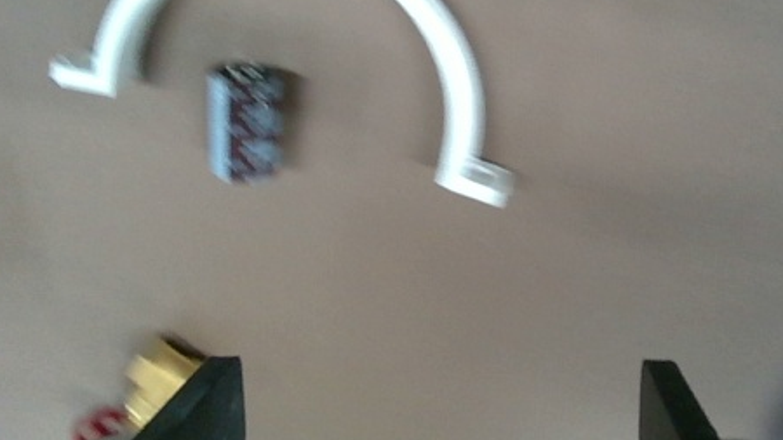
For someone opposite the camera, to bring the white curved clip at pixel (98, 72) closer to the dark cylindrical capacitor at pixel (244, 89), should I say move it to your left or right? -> left
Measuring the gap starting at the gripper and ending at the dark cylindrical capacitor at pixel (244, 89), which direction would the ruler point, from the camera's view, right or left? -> left
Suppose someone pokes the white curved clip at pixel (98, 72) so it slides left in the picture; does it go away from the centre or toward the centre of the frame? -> away from the centre
